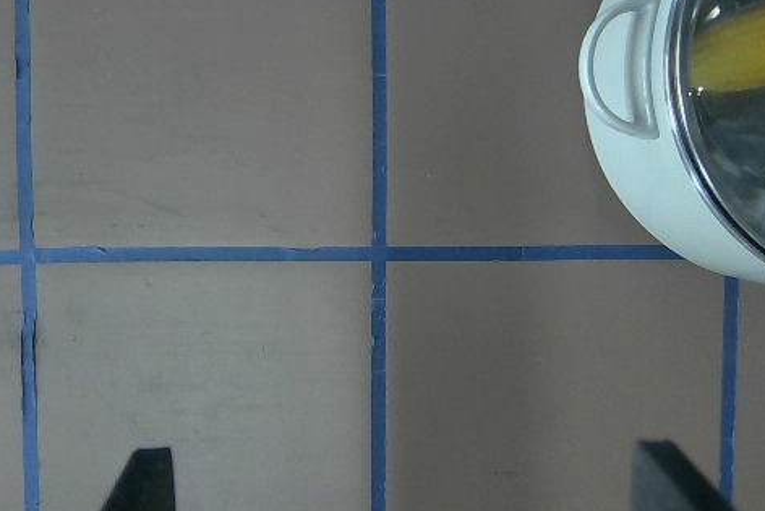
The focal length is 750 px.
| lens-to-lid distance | 42 cm. |
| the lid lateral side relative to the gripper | Right. |
